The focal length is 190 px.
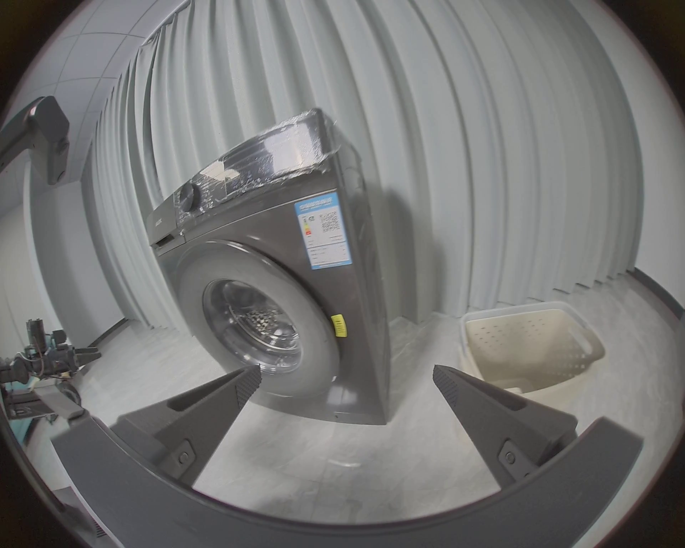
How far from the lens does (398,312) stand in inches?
39.28

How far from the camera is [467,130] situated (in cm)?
56.1

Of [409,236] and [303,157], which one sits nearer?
[303,157]

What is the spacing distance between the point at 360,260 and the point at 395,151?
603 mm

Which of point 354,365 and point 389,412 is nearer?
point 354,365

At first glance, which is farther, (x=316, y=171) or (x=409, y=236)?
(x=409, y=236)

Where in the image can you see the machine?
(264,300)

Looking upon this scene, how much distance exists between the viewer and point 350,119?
2.028 feet

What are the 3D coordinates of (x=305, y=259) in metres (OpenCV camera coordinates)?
(-0.063, -0.024, 0.303)

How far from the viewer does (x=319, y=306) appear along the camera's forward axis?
0.340 metres

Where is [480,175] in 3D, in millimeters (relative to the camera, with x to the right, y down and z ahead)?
(591, -423, 627)

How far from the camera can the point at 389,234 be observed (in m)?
0.837

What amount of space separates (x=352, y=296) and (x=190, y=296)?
1.488 feet

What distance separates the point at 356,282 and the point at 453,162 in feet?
2.352

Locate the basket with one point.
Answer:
[531,343]

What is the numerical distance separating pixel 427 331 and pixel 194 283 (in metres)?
0.988

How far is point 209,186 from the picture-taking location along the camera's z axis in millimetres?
277

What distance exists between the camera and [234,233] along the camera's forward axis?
0.310m

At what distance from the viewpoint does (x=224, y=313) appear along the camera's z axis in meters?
0.491
